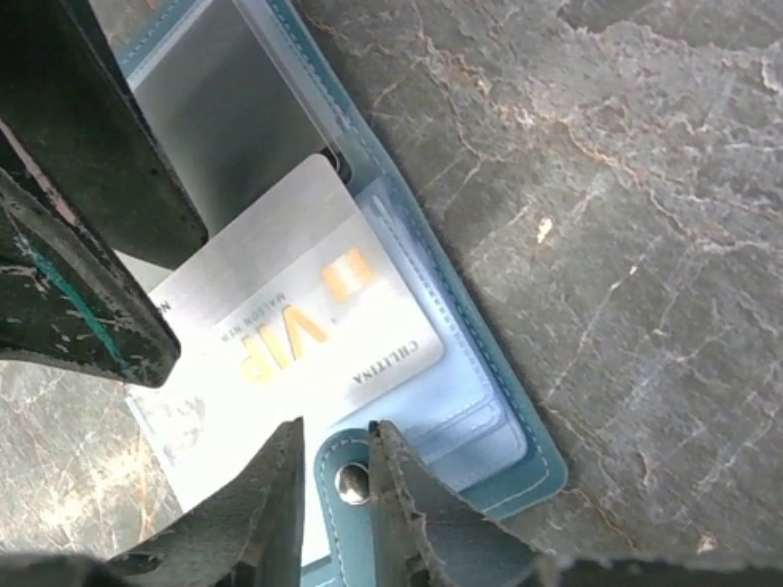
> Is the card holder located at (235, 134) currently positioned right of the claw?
nope
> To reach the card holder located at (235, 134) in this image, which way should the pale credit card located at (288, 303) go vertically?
up
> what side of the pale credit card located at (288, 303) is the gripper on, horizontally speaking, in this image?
right
